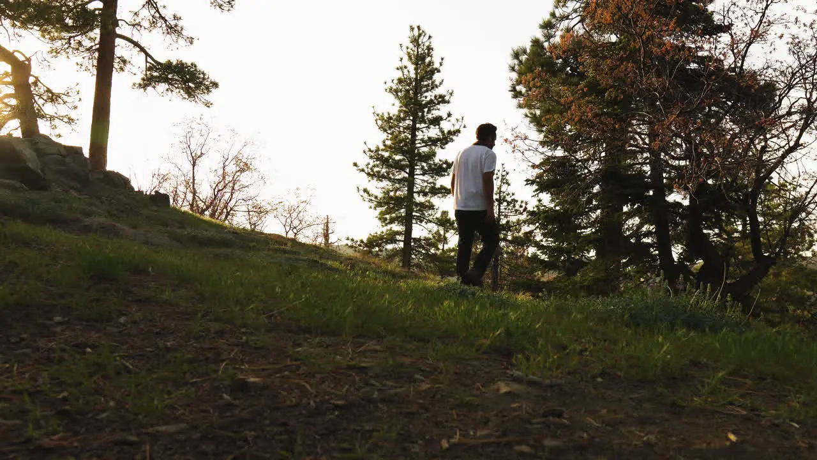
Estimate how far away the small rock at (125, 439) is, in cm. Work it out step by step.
Endpoints: (112, 439), (139, 440)
Actual size ~ 12.0 cm
Size in pixels = sqrt((139 - 112)**2 + (440 - 439)**2) = 27 px
Focal length ~ 510 px
Depth = focal length * actual size / size in pixels = 510 * 12.0 / 27 = 226.7 cm
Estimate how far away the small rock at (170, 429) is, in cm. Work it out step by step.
Endpoints: (146, 431), (189, 427)
Actual size ~ 20.2 cm
Size in pixels = sqrt((189 - 146)**2 + (431 - 427)**2) = 43 px
Depth = focal length * actual size / size in pixels = 510 * 20.2 / 43 = 239.6 cm
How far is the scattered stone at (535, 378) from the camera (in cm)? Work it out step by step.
Endpoints: (507, 372), (561, 384)
Actual size ~ 35.3 cm
Size in pixels = sqrt((561 - 507)**2 + (384 - 372)**2) = 55 px
Depth = focal length * actual size / size in pixels = 510 * 35.3 / 55 = 327.3 cm
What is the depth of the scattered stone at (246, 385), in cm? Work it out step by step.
Endpoints: (229, 384), (264, 384)
Actual size ~ 19.3 cm
Size in pixels = 264 - 229 = 35 px
Depth = focal length * actual size / size in pixels = 510 * 19.3 / 35 = 281.2 cm
